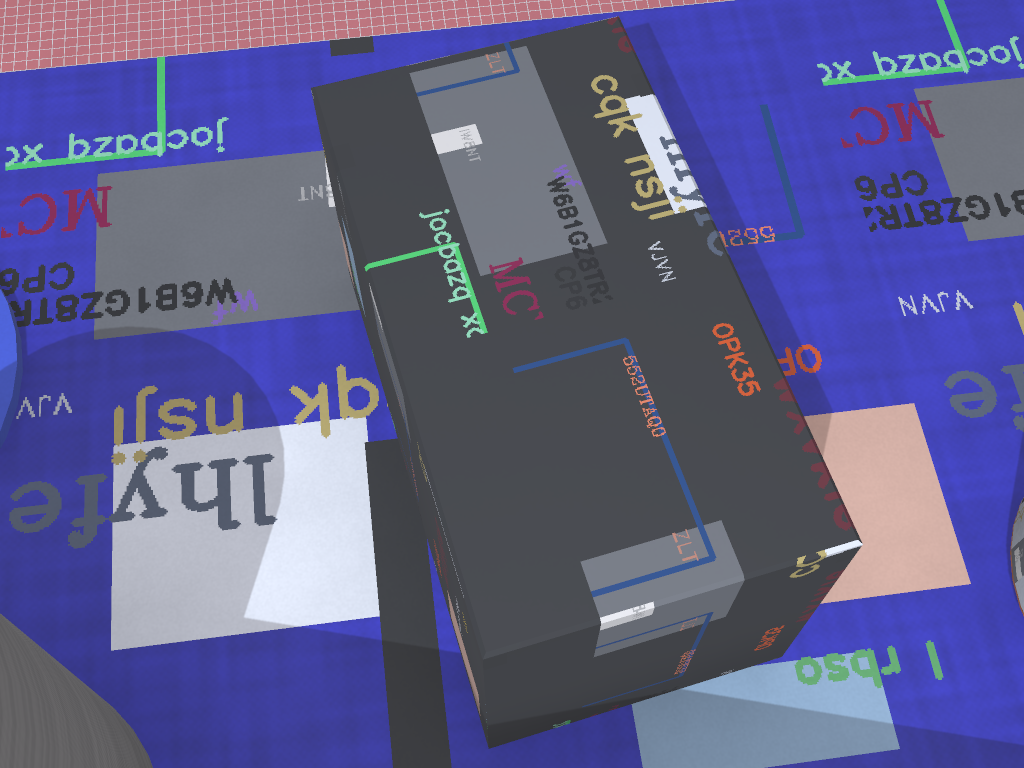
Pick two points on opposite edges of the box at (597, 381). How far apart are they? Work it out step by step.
Real size ≈ 14.1 cm
Endpoints: (498, 44), (687, 686)
Apparent size = √((687 - 498)² + (686 - 44)²) = 669 px
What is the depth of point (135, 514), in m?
0.291
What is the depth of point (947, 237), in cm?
32.8
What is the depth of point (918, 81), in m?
0.352
